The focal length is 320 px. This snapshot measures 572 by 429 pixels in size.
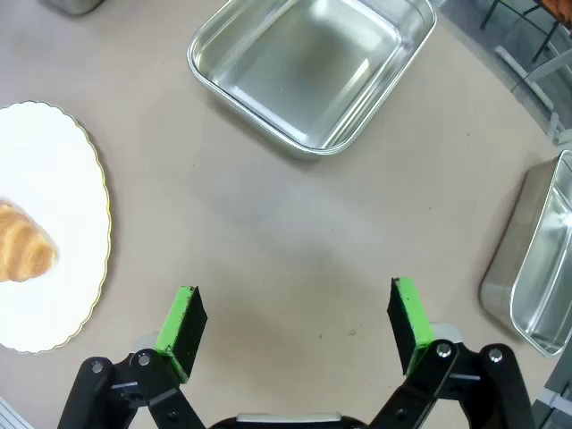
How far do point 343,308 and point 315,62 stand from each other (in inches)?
8.02

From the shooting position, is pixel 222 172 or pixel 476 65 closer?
pixel 222 172

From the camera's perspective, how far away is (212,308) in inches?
9.17

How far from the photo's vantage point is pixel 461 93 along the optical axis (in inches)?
10.33

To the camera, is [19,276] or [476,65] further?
[476,65]

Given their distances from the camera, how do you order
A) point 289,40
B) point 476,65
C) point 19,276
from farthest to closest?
point 476,65, point 289,40, point 19,276

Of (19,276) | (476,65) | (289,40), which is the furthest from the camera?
(476,65)

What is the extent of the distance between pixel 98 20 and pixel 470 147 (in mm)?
374

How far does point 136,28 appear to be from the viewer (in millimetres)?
233

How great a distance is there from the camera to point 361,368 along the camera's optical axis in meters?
0.243

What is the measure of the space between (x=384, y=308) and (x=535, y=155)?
0.786 ft

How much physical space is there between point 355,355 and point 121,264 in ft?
0.657

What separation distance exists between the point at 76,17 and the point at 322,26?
0.803 feet

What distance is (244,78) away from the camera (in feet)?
0.793

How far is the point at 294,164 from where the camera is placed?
243 millimetres

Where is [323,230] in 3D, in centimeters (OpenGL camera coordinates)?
(2.8, -0.7, -24.4)

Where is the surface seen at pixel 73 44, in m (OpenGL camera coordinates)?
(-0.203, 0.168, -0.225)

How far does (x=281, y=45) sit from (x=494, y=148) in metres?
0.223

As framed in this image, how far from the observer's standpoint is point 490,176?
26.2cm

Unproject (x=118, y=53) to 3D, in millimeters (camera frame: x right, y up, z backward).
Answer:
(-148, 148, -230)

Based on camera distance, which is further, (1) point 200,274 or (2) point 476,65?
(2) point 476,65

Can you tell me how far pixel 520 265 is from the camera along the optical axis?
21.1 cm

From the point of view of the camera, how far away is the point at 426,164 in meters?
0.255
